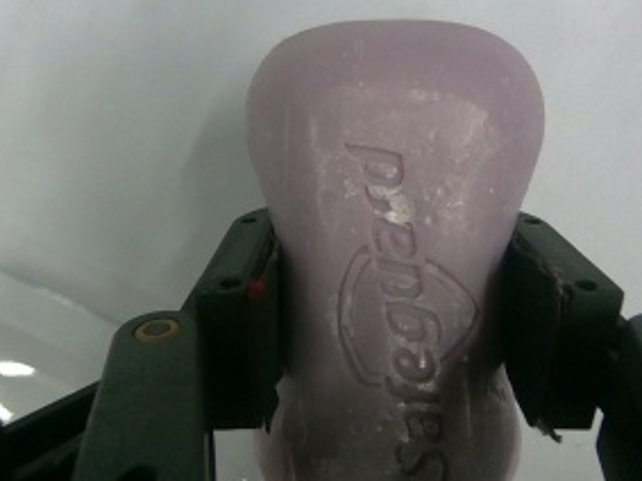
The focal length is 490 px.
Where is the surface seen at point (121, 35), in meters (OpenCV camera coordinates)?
(-0.050, -0.051, 0.124)

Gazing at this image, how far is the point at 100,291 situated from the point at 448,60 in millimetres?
110

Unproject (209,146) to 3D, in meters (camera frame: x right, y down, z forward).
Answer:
(-0.028, -0.024, 0.128)

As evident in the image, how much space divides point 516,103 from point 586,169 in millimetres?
71

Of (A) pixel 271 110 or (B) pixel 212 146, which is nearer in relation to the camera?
(A) pixel 271 110

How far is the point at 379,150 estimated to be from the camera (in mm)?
66

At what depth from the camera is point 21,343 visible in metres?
0.139

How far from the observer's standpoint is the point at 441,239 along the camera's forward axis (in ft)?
0.221

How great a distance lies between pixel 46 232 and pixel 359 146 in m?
0.103

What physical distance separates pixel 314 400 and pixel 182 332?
0.022 m

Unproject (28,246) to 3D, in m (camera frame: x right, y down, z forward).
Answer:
(-0.078, 0.001, 0.134)

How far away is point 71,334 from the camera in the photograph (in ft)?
0.452

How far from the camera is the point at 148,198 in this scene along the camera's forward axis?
13.1cm

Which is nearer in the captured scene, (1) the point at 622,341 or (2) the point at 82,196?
(1) the point at 622,341

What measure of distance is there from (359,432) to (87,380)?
0.323ft

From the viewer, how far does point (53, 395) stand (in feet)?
0.463

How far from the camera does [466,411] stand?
7.3cm

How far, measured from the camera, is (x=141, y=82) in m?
0.125

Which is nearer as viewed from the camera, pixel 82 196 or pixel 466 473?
pixel 466 473

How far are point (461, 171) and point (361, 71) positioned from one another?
1.9 cm

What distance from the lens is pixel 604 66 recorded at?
0.394 ft
